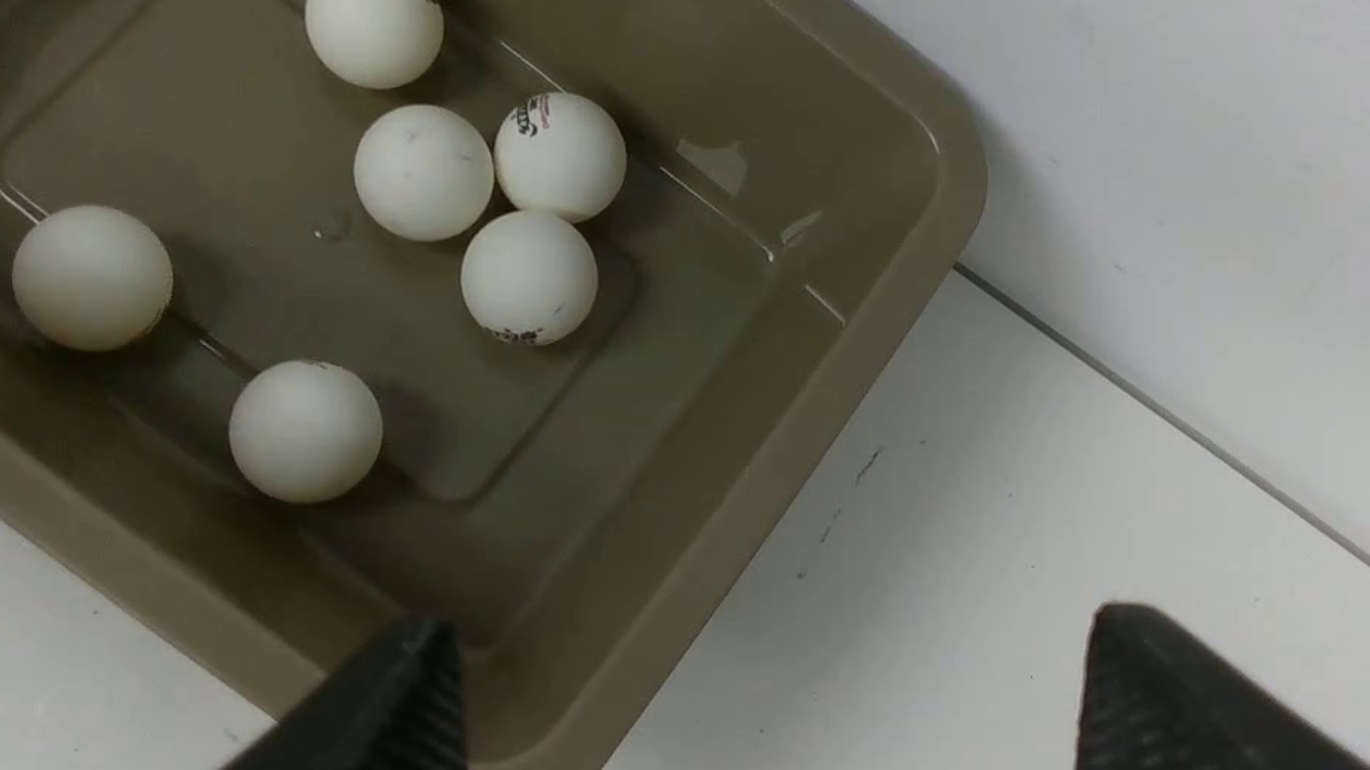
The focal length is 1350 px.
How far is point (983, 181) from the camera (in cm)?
36.9
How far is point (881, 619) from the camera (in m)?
0.426
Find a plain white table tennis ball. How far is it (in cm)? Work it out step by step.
Location: (93, 278)
Endpoints: (92, 205), (92, 350)
Size in the image = 350 - 205 = 145 px
Physical size ≈ 4.1 cm
Distance = focal length * physical size / size in the image = 1350 * 4.1 / 145 = 38.2 cm
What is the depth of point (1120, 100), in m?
0.351
